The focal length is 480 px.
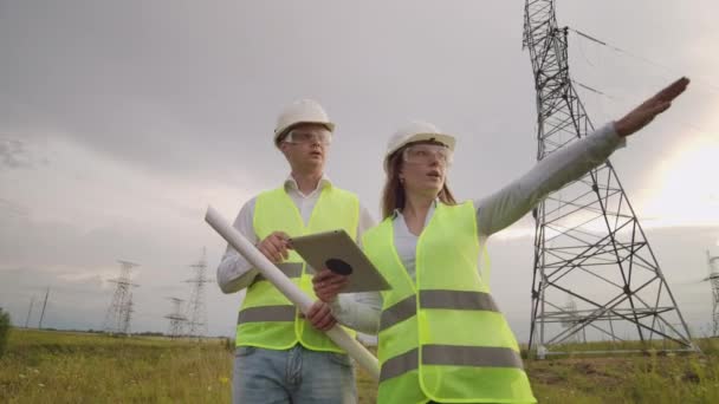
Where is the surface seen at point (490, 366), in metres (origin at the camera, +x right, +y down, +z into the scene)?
(0.59, 0.75, 2.16)

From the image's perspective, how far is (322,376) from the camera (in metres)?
2.88

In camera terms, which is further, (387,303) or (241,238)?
(241,238)

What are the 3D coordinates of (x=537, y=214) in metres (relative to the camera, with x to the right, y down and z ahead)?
(5.84, 0.41, 15.68)

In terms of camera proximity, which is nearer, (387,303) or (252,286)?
(387,303)

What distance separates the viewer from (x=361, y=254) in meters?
2.33

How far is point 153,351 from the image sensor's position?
46.7ft

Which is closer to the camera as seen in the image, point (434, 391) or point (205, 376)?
point (434, 391)

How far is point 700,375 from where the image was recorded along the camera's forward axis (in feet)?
20.6

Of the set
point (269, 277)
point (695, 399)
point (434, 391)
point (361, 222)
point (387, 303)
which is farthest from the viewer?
point (695, 399)

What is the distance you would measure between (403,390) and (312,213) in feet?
4.99

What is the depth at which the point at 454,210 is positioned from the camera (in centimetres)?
255

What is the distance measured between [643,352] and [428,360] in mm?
12142

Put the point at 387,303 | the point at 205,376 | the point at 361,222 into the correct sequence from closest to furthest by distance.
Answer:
1. the point at 387,303
2. the point at 361,222
3. the point at 205,376

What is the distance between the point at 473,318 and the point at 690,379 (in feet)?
26.1

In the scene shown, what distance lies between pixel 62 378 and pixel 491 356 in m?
9.78

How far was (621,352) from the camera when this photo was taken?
12477mm

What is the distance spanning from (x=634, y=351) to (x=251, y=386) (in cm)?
1250

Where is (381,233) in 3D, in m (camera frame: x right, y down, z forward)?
(0.13, 0.18, 2.79)

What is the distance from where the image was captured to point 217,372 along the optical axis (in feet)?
34.6

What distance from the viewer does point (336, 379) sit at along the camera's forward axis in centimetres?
291

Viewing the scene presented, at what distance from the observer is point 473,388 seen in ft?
6.99

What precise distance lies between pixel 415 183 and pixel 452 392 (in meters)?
1.20
